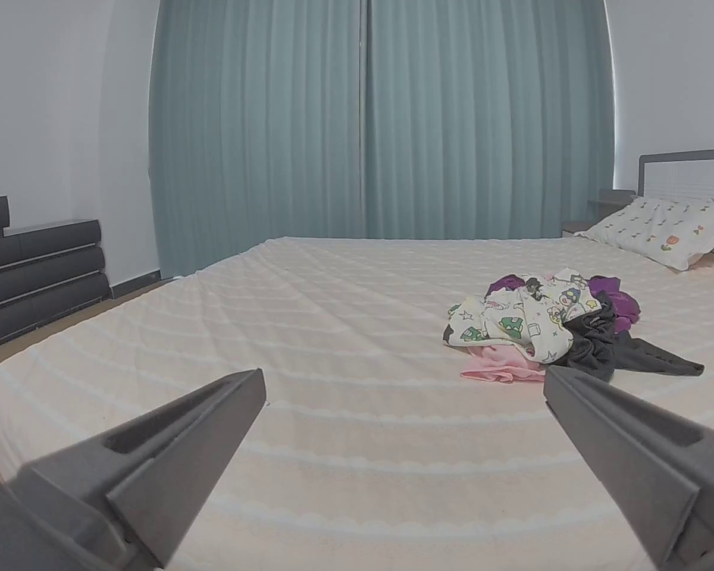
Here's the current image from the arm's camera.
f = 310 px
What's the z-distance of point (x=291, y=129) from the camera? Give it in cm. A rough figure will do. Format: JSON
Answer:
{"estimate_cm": 176}
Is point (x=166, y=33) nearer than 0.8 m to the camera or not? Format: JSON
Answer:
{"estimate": false}
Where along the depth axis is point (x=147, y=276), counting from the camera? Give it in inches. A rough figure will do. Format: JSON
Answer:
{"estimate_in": 86}
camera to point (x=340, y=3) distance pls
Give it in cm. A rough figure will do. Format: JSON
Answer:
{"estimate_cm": 143}
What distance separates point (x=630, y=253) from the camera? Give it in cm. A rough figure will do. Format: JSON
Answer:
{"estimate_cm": 94}
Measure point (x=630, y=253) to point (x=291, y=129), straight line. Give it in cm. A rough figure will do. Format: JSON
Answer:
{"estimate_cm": 193}
